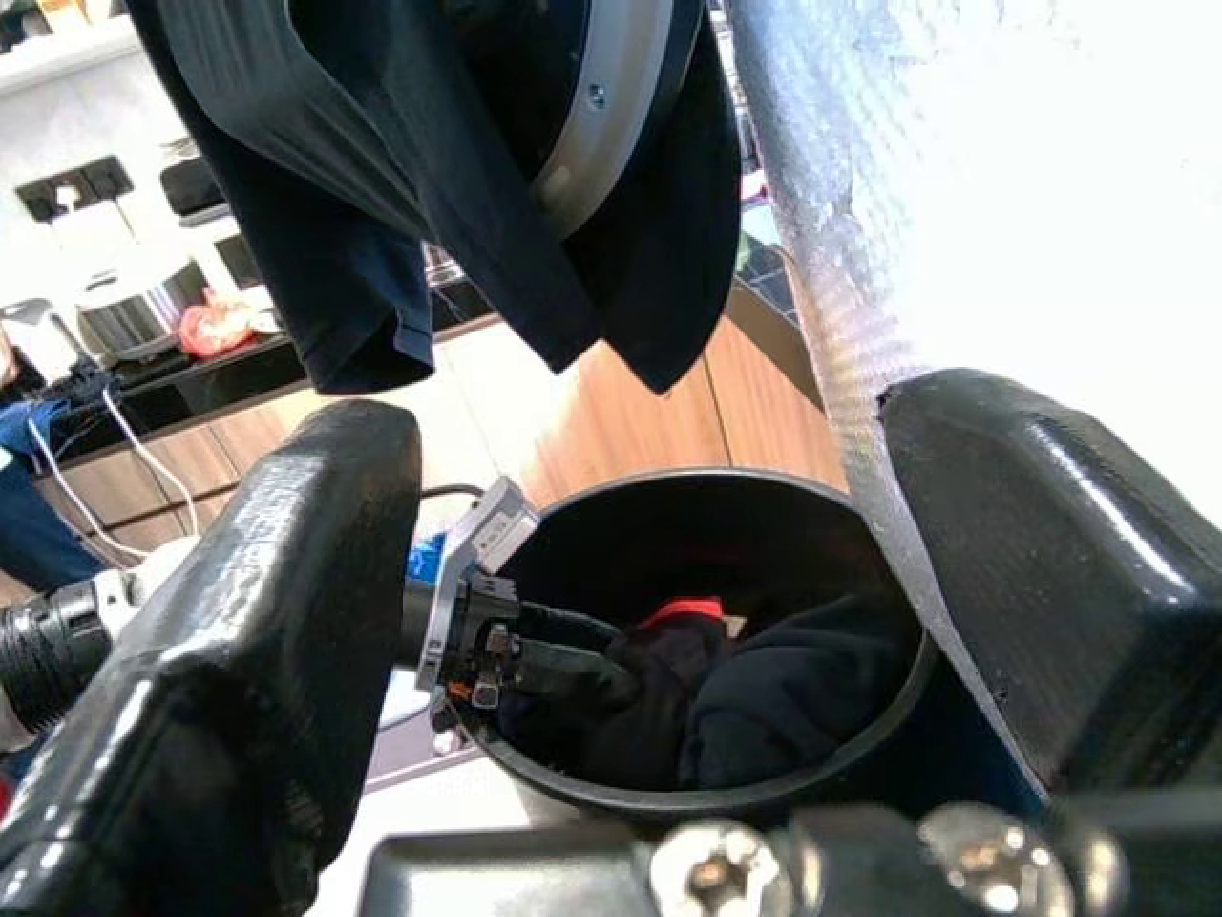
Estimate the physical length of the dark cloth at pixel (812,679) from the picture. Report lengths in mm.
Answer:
about 131 mm
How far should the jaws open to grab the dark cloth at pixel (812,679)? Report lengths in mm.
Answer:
about 68 mm
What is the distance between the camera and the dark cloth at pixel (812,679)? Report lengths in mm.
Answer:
about 371 mm
